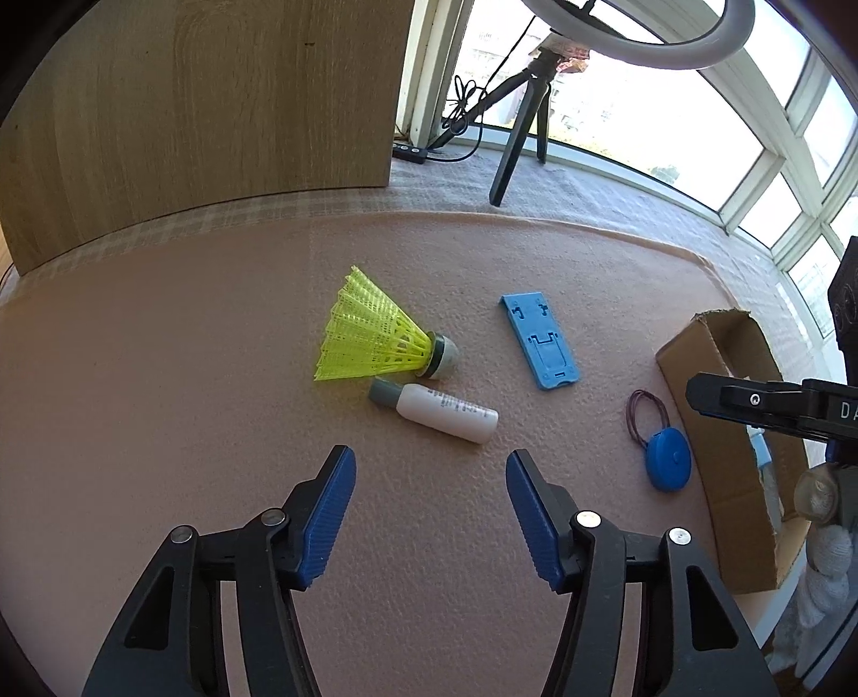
Starting a slow downward pan at the top of the picture, which would a viewer see before the other: the yellow shuttlecock or the blue disc? the yellow shuttlecock
For an observer opposite the camera and looking at it, does the blue disc appear to the right of the small white bottle at (445,415)? no
True or false: from the camera, it is false that the small white bottle at (445,415) is right of the blue disc? true
